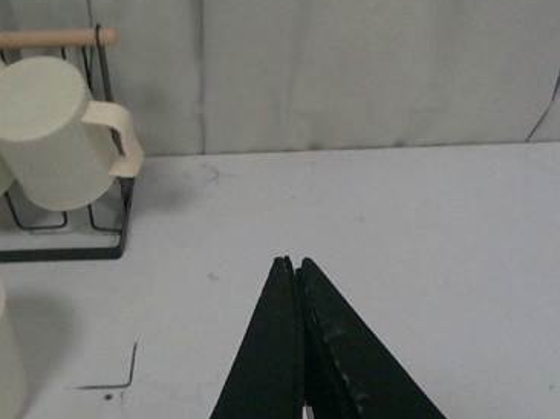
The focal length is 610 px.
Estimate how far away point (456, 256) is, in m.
0.49
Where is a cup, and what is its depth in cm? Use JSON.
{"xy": [43, 118], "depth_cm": 40.6}
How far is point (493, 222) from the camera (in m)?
0.53
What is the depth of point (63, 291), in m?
0.47
